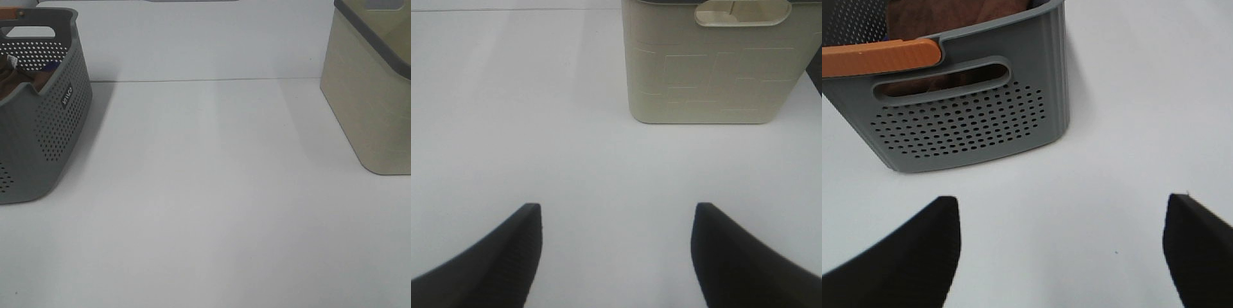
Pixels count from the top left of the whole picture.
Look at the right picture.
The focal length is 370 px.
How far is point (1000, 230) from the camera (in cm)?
39.1
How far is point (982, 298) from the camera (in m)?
0.349
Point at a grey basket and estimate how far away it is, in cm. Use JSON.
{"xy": [972, 118], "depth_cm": 37.8}
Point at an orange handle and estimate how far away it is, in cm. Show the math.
Position in the image: (882, 56)
Edges: (879, 42), (882, 72)
Apparent size = √((882 − 879)² + (72 − 42)²) = 30 px
Real size ≈ 2.5 cm
Depth = focal length × real size / apparent size = 370 × 2.5 / 30 = 30.8 cm
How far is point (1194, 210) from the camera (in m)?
0.104
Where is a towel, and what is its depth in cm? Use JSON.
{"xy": [957, 5], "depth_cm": 46.0}
